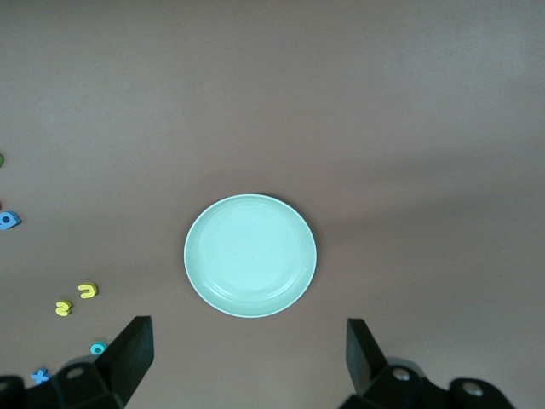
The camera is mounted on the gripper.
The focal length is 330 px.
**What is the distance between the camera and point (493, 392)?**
around 3.7 inches

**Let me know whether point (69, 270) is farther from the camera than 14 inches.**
yes

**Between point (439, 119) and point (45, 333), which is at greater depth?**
point (45, 333)

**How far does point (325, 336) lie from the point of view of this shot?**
around 21.8 inches

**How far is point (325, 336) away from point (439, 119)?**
around 15.1 inches

